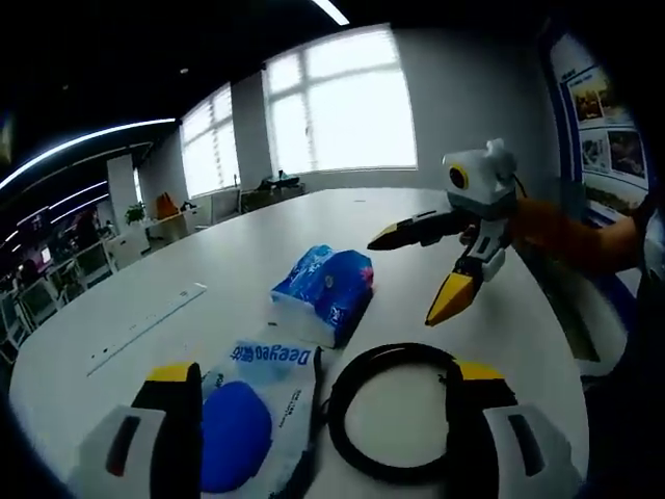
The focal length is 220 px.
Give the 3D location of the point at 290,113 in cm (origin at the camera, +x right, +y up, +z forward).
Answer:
(-50.7, 189.1, 235.6)

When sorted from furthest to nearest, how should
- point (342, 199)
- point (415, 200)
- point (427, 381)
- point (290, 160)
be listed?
point (290, 160) > point (342, 199) > point (415, 200) > point (427, 381)

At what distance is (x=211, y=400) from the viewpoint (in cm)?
13.6

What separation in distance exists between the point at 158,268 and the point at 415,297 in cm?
66.7

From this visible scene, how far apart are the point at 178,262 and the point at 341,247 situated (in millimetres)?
474

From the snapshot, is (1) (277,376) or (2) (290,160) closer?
(1) (277,376)

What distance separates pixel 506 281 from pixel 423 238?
20.1 centimetres

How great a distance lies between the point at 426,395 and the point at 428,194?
3.817ft

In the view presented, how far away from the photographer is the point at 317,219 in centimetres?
76.0

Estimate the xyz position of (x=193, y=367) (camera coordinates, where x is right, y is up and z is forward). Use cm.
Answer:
(-6.7, -5.3, 8.4)

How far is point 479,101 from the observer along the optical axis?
1.194m

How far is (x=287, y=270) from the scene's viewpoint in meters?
0.402

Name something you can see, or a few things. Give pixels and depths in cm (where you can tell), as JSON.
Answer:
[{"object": "blue lid", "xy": [244, 421], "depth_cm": 11.9}, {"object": "sleeve", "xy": [654, 231]}, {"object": "white table", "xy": [312, 224], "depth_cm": 71.8}, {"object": "black ring", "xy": [400, 416]}, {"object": "blue tissue pack", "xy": [327, 286], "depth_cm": 23.9}, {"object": "long white strip", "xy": [145, 324], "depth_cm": 26.2}]

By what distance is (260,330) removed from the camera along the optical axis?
9.95 inches

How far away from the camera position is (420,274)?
1.093 feet

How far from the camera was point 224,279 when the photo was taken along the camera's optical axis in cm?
39.8

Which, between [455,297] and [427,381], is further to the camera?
[427,381]

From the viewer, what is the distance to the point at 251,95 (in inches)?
93.76
